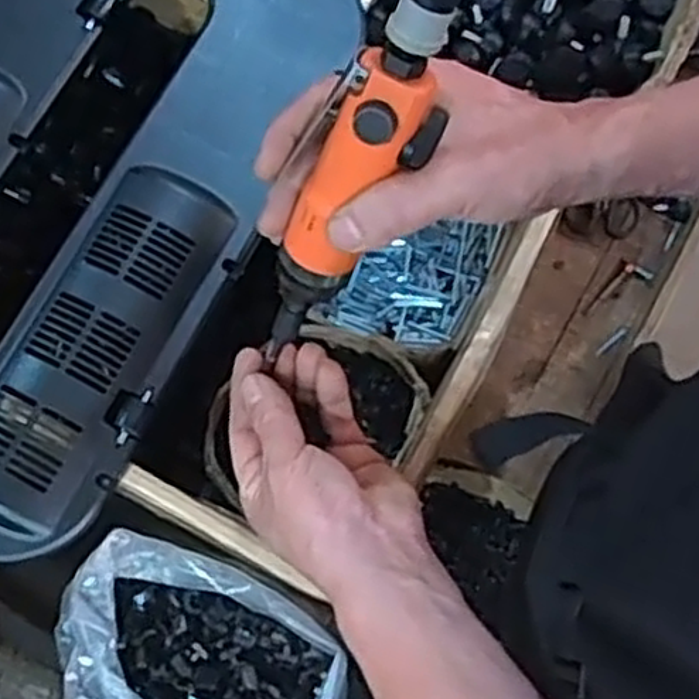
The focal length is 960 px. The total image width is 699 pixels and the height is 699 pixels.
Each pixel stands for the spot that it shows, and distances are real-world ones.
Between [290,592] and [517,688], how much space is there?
6.68 inches

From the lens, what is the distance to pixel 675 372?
852 millimetres

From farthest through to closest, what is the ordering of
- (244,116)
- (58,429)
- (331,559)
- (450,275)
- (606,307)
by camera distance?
(606,307) > (450,275) > (244,116) > (58,429) > (331,559)

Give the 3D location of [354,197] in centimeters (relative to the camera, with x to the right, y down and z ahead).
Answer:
(0.2, -7.2, 45.2)

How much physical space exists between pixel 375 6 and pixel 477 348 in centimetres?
35.6

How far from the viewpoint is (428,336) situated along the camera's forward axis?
767 millimetres

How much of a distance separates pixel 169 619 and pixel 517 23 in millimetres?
555

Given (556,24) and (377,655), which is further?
(556,24)

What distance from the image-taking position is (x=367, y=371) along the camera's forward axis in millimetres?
744

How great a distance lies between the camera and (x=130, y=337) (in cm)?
60.3

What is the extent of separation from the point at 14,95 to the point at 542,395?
0.511 meters

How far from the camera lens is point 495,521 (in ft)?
2.581

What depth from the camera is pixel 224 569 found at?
0.605 m

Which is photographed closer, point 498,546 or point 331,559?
point 331,559

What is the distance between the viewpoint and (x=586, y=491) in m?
0.512

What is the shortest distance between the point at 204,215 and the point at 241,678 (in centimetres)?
29.9

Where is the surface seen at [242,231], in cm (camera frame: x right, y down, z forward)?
(-7.2, -7.9, 63.5)

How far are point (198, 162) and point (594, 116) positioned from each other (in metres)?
0.285

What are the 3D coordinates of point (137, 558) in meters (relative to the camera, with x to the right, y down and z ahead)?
(-0.134, 0.132, 0.604)

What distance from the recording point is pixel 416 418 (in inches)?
28.45

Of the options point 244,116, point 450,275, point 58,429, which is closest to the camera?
point 58,429

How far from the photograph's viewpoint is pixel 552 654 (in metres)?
0.490

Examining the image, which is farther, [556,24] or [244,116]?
[556,24]
